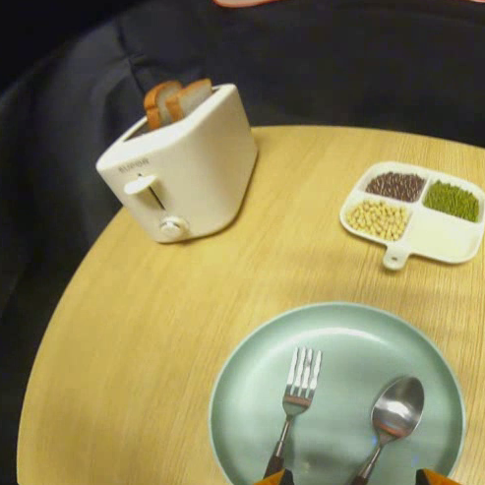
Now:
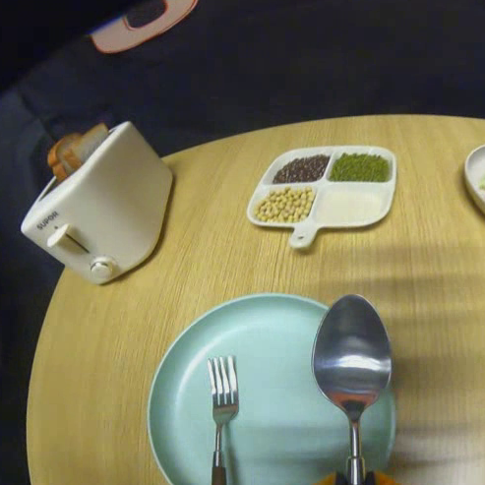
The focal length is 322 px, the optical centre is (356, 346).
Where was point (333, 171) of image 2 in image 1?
[428, 197]
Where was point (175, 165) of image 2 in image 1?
[261, 140]
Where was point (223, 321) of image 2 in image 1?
[305, 321]
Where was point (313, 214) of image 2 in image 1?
[406, 237]
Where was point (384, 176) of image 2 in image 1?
[474, 216]
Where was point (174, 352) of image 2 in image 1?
[256, 337]
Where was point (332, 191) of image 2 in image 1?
[425, 217]
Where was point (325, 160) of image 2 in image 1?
[420, 183]
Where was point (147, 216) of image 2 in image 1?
[229, 187]
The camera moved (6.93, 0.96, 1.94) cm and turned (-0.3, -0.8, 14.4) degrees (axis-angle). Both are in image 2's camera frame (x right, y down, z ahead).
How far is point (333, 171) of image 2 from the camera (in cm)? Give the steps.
In image 1: (428, 197)
Lens distortion: too large to triangulate
Depth ≈ 33.8 cm
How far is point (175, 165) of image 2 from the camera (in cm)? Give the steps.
In image 1: (261, 140)
Lens distortion: too large to triangulate
Depth ≈ 44.7 cm
